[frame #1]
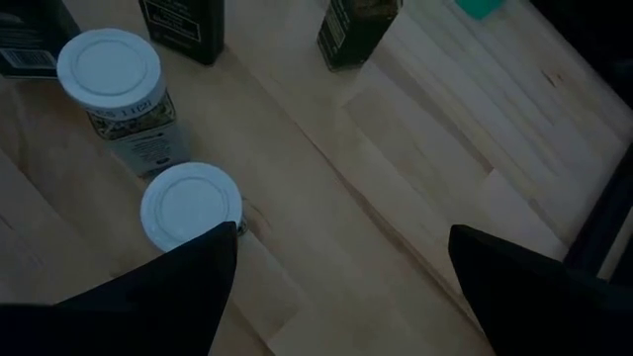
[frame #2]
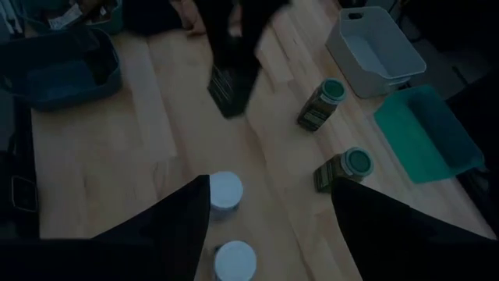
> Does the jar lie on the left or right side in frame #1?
left
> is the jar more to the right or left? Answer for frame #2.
right
